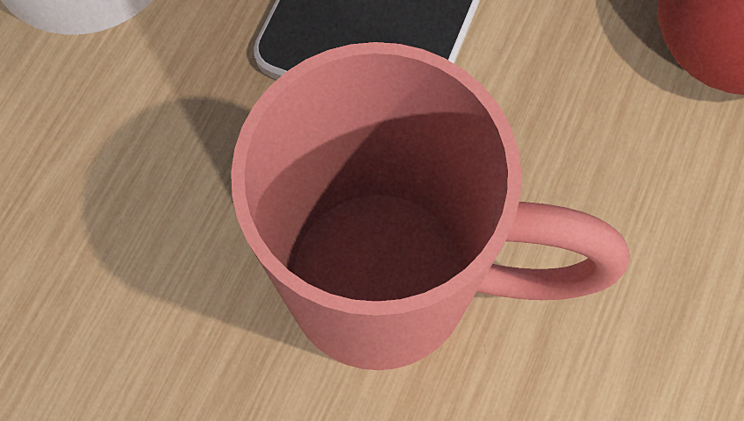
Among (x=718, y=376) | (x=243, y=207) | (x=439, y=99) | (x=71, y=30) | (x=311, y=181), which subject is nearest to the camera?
(x=243, y=207)

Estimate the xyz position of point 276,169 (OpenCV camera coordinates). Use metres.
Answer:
(-0.026, -0.011, 0.212)

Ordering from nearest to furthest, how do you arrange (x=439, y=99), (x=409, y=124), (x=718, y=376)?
(x=439, y=99) < (x=409, y=124) < (x=718, y=376)

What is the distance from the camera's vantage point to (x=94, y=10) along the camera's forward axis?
0.300m

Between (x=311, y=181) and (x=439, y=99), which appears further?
(x=311, y=181)

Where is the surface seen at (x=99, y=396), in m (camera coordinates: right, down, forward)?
(-0.093, 0.064, 0.270)

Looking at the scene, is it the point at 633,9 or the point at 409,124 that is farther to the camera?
the point at 633,9

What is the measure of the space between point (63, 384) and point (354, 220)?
4.53 inches

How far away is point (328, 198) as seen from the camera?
0.897ft

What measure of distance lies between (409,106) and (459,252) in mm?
81

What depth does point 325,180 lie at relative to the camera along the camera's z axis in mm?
255

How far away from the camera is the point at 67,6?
294 mm

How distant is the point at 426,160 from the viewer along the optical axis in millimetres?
242

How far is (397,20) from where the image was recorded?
0.996ft

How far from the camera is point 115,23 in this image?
12.28 inches

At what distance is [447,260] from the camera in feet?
0.916

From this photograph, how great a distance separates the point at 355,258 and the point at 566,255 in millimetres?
75

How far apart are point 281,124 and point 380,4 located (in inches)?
4.97

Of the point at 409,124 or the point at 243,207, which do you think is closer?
the point at 243,207

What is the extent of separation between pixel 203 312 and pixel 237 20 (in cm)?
11.7

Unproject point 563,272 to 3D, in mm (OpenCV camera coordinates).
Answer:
(58, 19, 238)

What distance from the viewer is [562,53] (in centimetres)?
30.8

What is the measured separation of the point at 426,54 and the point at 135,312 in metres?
0.152
